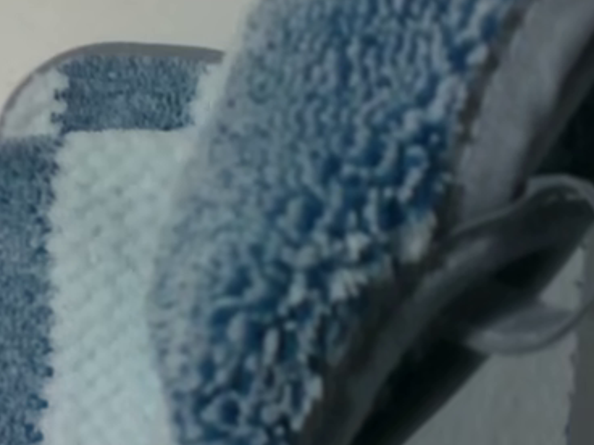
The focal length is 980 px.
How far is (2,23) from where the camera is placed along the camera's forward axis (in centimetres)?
31.1

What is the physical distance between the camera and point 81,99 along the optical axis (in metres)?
0.283

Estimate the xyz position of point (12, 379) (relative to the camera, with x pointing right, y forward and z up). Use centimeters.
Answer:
(-7.2, 24.4, -4.0)

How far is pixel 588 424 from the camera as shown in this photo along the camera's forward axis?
0.258 meters

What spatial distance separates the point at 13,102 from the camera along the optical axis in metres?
0.295

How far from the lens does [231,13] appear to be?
0.990 feet

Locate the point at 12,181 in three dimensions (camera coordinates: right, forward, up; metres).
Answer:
(-0.075, 0.256, 0.011)

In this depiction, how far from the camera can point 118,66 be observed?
0.285m

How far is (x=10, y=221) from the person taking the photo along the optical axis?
253 millimetres

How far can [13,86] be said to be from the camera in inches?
11.99

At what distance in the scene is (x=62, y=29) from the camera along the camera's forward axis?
30.6 cm
